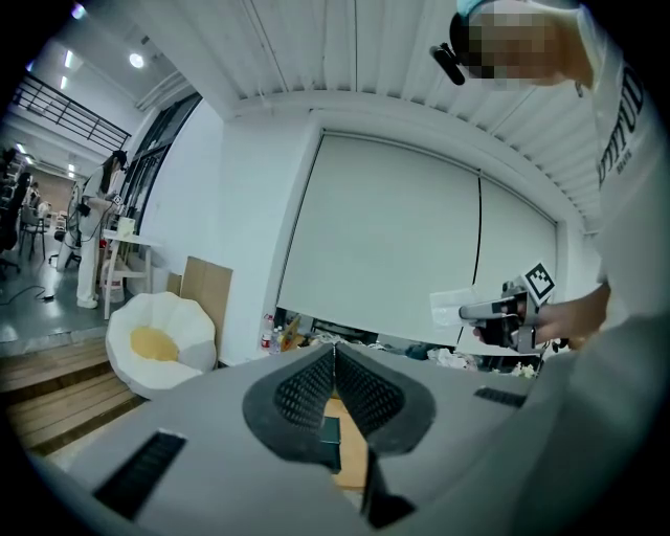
Question: If I'm looking through this camera, how far away is point (370, 177)? Give it in m.
Answer: about 1.35 m

Question: Estimate the distance from the camera to point (228, 340). Give it in m.
Answer: about 1.19 m

Question: Need depth of point (210, 296) from the camera. Give it in m.
Answer: about 1.19 m

Question: camera to point (292, 223) distance pls
Give it in m.
Answer: about 1.35 m

Question: Depth reading at point (268, 205)? Give it in m.
Answer: about 1.19 m

Question: At what distance from the camera does point (397, 281) appear? Give it in m.
Answer: about 1.31 m

Question: How far off is point (422, 159) from whoever took this picture? Give it in m.
Answer: about 1.31 m

Question: Estimate the true distance between point (268, 205) and point (292, 223). Give it in m.
Answer: about 0.26 m

